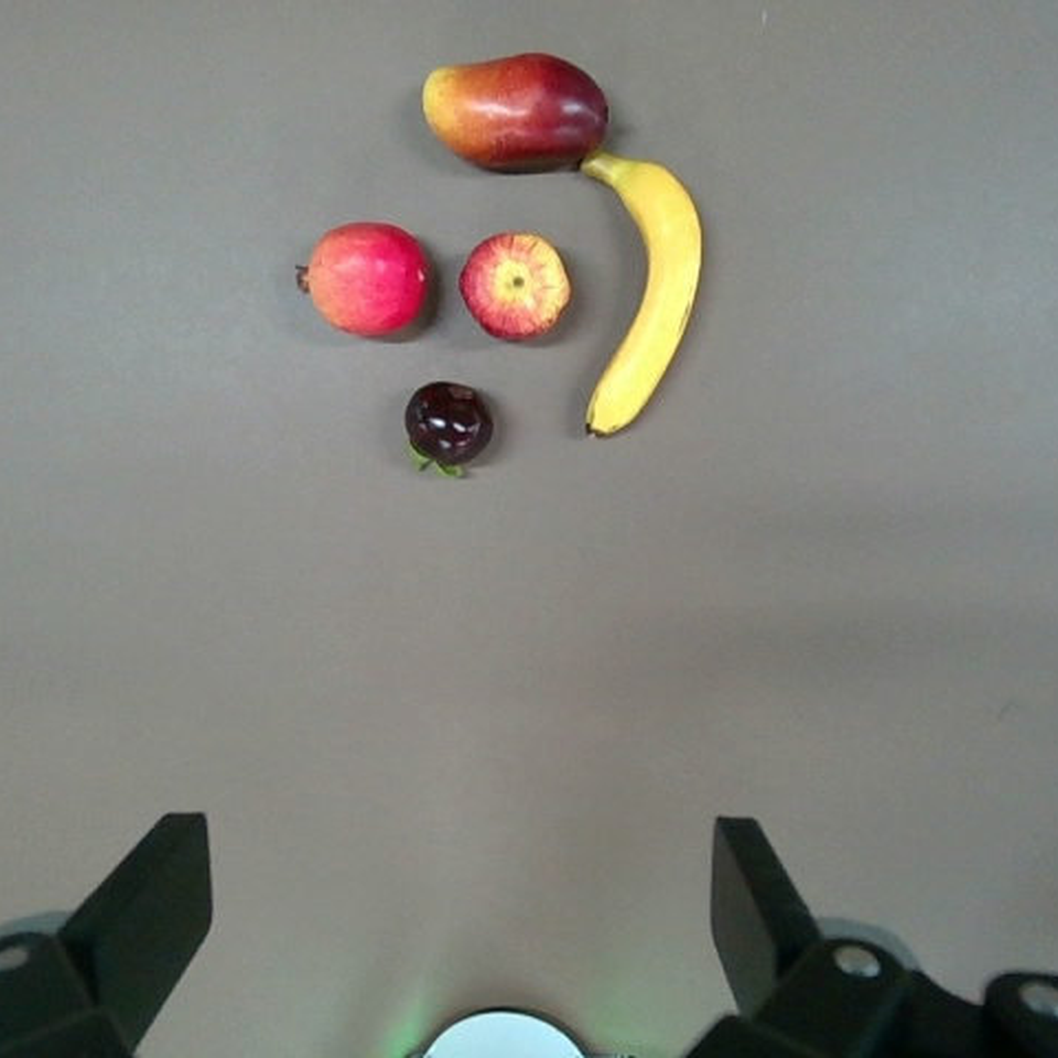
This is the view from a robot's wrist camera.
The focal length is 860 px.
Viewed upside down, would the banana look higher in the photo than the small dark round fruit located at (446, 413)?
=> No.
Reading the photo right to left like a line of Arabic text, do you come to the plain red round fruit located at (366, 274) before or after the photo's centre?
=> After.
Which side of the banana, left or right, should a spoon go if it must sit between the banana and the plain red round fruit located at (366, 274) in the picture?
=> Left.
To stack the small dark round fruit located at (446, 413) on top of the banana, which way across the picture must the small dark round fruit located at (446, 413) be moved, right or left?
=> Right.
